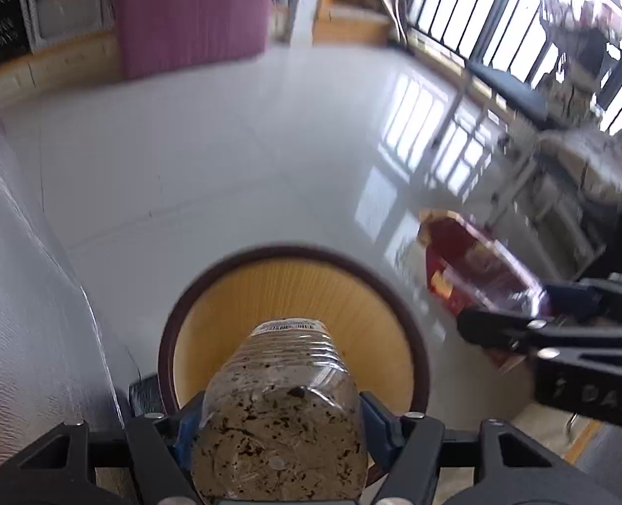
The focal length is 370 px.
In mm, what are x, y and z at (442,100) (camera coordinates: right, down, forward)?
(754, -897, 1913)

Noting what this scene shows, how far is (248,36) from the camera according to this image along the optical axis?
1610 millimetres

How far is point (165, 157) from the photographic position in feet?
3.843

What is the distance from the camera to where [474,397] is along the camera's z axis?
0.865m

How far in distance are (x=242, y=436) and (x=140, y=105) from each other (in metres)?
1.589

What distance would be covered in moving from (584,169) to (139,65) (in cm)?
175.7

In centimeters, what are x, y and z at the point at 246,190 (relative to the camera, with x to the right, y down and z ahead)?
(-20.0, -19.9, 113.5)

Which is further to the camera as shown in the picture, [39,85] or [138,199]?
[39,85]

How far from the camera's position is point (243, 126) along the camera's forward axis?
134.5 cm

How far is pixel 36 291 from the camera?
10.25 inches

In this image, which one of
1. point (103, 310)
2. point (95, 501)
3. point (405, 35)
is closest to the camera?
point (95, 501)

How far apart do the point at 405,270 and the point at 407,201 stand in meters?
0.308

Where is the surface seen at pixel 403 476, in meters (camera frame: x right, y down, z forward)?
(0.021, 0.047, 0.066)

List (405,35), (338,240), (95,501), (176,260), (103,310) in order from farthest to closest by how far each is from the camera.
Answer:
(405,35) > (338,240) > (176,260) > (103,310) > (95,501)

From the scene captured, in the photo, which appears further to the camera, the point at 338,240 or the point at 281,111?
the point at 281,111

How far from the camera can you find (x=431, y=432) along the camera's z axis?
0.085 meters

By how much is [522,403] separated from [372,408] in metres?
1.042

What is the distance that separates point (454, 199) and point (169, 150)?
1054 millimetres

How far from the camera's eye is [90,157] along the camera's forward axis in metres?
1.123

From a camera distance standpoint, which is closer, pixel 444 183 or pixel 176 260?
pixel 176 260

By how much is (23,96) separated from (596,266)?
7.827 feet

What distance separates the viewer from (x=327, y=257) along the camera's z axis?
372 mm

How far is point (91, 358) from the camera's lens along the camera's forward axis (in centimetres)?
35.0
